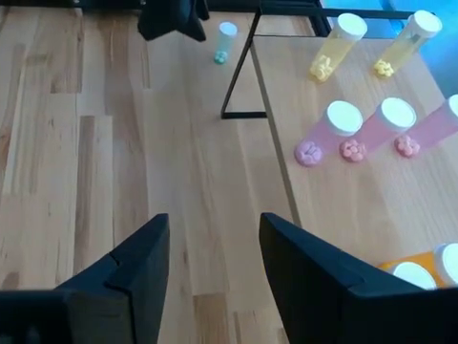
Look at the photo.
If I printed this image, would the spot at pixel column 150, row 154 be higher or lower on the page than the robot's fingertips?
higher
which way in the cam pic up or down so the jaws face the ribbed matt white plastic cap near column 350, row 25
up
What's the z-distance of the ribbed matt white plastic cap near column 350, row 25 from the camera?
0.261 m
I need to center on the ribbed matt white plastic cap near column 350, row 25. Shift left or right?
right
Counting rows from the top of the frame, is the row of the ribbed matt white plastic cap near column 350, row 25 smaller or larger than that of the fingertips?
smaller
